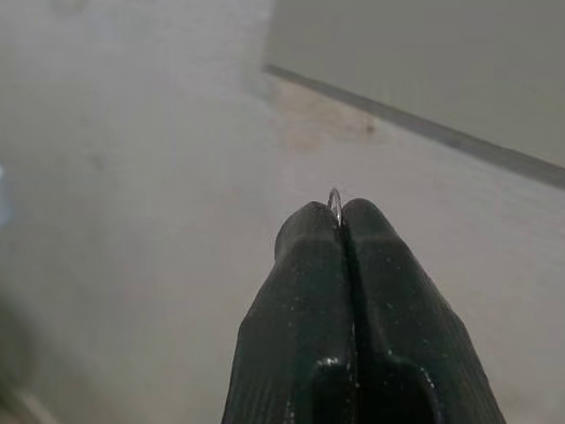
camera distance point (325,76) minus point (540,70)	75 mm
point (225,34) depth from viewpoint	332 mm
distance to point (163,241) minus distance to point (250,103)	125 mm
depth reading for point (172,68)	377 mm
measured distance point (250,103) to point (540,70)	200 mm
3D distance between point (163,241) and point (225,34)	228 mm
point (440,107) distance from point (325,76)	81 mm
